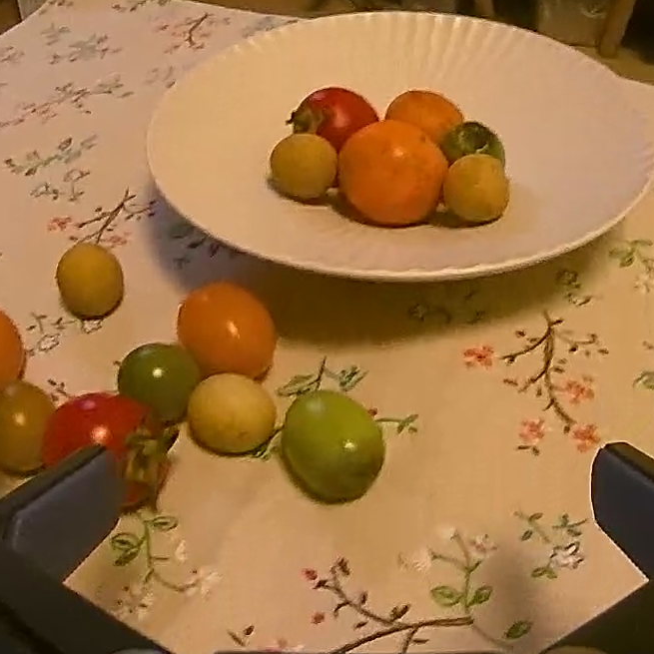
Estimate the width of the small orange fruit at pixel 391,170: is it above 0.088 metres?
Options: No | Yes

No

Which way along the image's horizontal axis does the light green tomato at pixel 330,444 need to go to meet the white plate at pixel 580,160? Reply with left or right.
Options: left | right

right

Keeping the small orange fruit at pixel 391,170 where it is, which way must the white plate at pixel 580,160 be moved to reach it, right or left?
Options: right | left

left

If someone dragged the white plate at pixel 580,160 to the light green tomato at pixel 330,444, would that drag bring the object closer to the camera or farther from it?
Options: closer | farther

closer

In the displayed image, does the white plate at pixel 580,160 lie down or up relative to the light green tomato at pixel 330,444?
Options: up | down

up

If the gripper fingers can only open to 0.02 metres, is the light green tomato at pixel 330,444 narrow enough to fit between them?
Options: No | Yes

No

